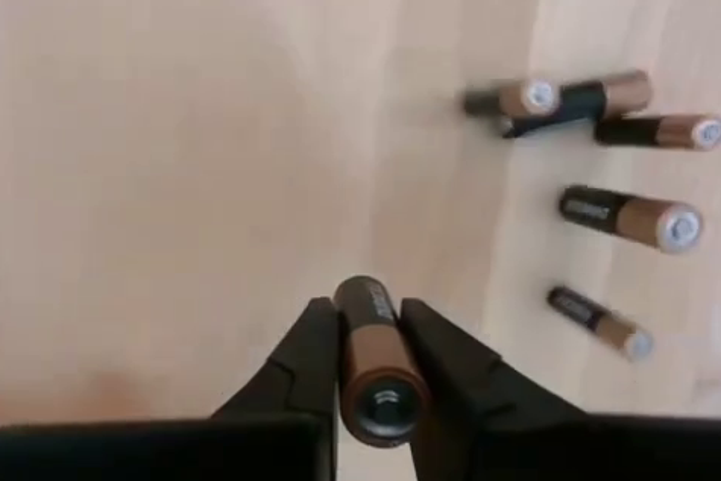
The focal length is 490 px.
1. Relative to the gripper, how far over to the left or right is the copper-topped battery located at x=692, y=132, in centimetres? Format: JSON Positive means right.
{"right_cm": 8.7}
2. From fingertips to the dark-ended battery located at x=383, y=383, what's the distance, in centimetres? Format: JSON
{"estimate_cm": 3.6}
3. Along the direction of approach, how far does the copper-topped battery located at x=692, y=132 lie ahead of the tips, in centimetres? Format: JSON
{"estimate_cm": 3.4}
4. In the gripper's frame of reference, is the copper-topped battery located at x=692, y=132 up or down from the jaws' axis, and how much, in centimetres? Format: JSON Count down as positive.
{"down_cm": -3.6}
